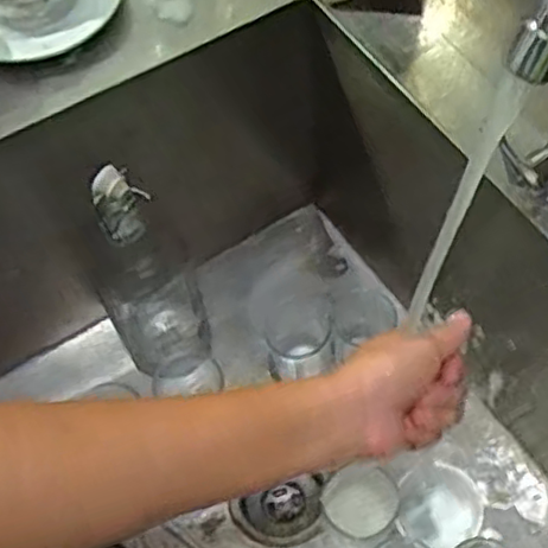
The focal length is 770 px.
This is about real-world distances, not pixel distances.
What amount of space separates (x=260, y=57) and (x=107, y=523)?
50.1cm

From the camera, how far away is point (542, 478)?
2.485 feet

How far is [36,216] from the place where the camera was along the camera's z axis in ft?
2.459

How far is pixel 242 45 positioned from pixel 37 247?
281mm

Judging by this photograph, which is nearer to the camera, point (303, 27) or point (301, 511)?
point (303, 27)

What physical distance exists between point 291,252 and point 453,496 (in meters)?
0.369

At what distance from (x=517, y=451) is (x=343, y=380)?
0.437 metres

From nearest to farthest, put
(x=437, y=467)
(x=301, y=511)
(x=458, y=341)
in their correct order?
(x=458, y=341), (x=437, y=467), (x=301, y=511)

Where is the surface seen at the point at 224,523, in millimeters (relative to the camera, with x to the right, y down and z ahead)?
(-49, 248, 755)

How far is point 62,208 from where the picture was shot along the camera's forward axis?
2.452ft

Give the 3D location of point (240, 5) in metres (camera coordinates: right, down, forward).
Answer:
(-0.028, -0.236, 0.702)

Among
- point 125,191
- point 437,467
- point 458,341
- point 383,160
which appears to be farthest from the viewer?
point 383,160

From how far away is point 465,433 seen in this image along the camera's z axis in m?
0.793

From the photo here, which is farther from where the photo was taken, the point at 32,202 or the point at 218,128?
the point at 218,128

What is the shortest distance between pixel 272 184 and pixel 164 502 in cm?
59.2

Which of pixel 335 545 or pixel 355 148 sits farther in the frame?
pixel 355 148

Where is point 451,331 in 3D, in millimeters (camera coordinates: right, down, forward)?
(109, 35, 462)

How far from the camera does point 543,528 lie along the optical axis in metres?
0.745

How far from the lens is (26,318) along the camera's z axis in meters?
0.851

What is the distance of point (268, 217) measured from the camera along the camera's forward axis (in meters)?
0.966

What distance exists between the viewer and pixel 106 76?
66.8 cm

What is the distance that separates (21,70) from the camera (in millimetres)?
666

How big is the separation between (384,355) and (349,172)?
51.8cm
